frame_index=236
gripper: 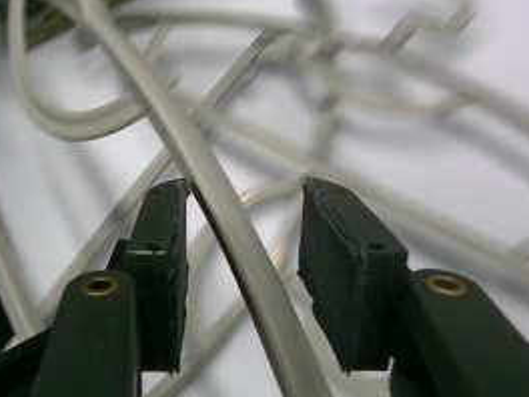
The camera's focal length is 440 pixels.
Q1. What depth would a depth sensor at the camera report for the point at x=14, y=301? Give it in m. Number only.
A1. 0.239

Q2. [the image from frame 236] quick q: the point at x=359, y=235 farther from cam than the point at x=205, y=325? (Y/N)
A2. N

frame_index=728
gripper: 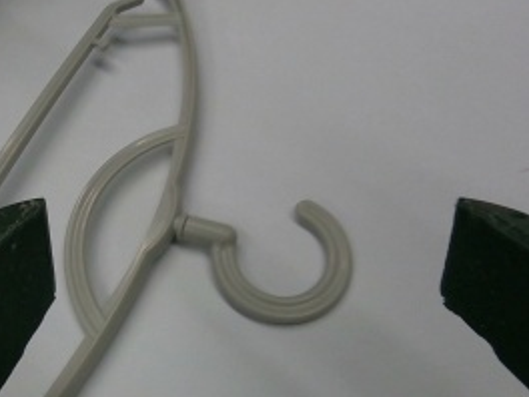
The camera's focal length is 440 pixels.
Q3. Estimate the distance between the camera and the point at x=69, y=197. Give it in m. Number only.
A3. 0.221

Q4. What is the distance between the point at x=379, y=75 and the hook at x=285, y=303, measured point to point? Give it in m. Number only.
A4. 0.164

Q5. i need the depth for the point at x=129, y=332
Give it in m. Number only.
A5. 0.184

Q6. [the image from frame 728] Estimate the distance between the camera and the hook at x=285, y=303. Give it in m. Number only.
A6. 0.191

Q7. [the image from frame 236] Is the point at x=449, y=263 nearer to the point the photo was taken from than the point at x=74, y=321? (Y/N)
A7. N

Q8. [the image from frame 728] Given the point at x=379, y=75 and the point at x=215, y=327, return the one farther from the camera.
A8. point at x=379, y=75

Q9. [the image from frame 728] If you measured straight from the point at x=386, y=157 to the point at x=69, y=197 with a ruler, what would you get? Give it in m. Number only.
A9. 0.171

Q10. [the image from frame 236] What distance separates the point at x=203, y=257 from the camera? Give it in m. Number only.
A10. 0.249

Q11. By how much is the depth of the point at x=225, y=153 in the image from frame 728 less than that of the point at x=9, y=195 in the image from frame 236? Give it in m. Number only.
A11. 0.039

